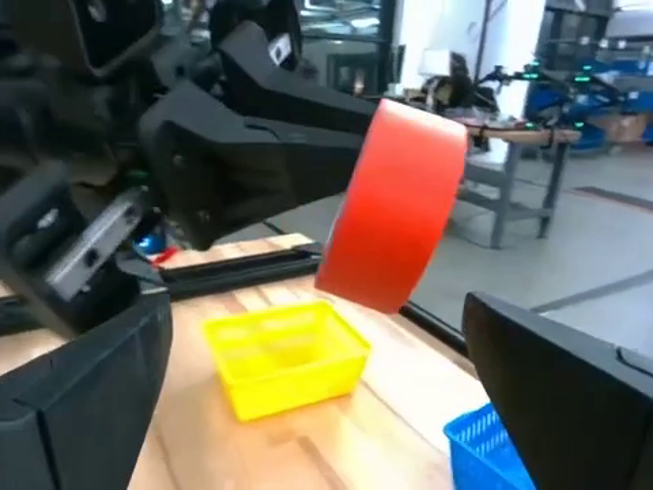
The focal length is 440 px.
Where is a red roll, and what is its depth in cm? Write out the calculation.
Pixel: (391, 222)
Edges: (360, 302), (431, 114)
Apparent span = √((431 - 360)² + (302 - 114)²) = 201 px
Physical span ≈ 5.6 cm
Depth = focal length · physical span / apparent span = 440 · 5.6 / 201 = 12.3 cm
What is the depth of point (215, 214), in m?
0.172
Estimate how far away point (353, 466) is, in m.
0.371
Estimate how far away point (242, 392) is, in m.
0.393
